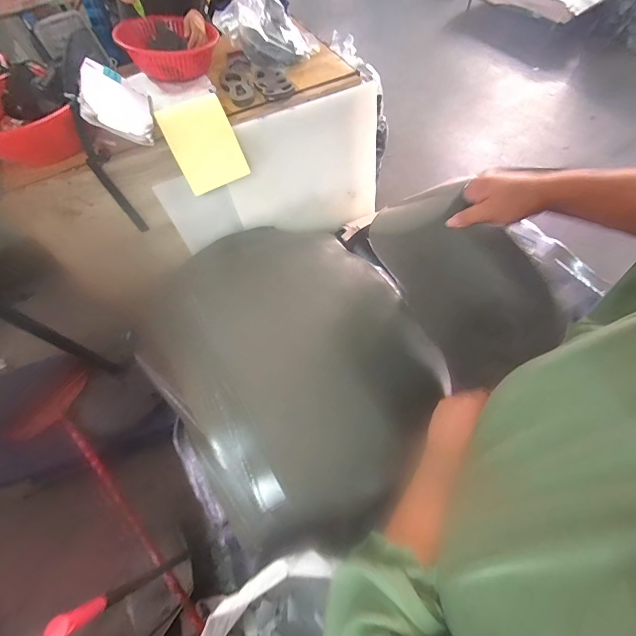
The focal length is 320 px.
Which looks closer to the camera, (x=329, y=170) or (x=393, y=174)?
(x=329, y=170)

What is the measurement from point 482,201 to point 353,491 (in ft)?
2.37

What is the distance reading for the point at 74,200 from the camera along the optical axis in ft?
3.41

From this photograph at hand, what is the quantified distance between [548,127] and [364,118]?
166.2 centimetres

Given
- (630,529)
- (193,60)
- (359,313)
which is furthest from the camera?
(193,60)

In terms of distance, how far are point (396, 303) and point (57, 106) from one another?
117.0 centimetres

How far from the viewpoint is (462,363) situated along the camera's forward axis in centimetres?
93.6

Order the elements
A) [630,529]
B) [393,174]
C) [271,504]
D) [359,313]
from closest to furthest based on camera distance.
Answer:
[630,529] → [271,504] → [359,313] → [393,174]

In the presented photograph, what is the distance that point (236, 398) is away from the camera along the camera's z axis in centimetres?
87.6

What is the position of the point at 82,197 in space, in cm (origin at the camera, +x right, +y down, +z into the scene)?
(-75.9, -38.8, 104.5)

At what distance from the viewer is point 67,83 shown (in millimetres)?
950

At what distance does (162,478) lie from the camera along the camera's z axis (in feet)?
3.89

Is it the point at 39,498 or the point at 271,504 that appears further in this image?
the point at 39,498

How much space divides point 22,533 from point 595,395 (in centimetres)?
174.2

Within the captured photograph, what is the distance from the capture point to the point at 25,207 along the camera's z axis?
0.99 meters

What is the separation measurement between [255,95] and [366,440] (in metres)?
1.19

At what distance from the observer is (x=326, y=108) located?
3.688 ft

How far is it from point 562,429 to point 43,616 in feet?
5.71

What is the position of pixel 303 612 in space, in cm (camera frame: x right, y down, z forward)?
(-3.2, 64.4, 70.8)

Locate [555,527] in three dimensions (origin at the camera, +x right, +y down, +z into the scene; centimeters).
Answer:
(14.0, 12.4, 19.1)

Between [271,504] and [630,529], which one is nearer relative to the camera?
[630,529]

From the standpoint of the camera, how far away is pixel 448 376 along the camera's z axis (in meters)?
0.95

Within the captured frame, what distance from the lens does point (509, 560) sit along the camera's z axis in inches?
8.09
